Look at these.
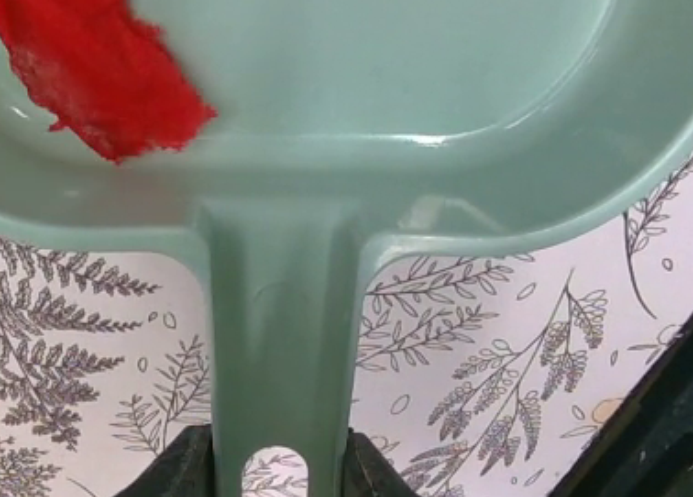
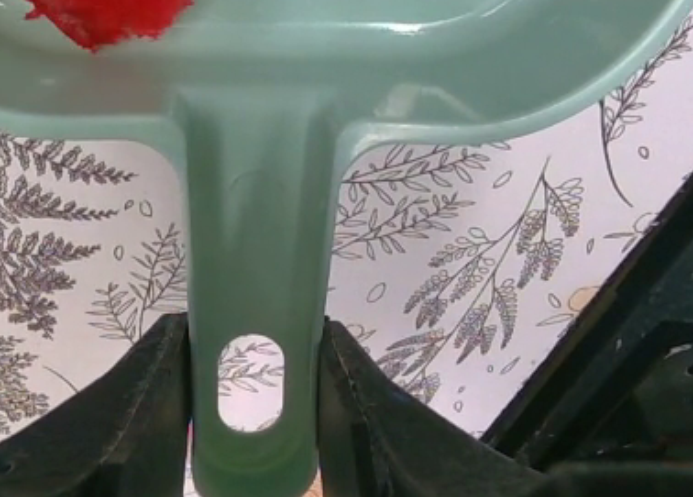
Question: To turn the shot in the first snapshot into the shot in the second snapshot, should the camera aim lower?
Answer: yes

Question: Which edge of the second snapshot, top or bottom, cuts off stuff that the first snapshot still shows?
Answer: top

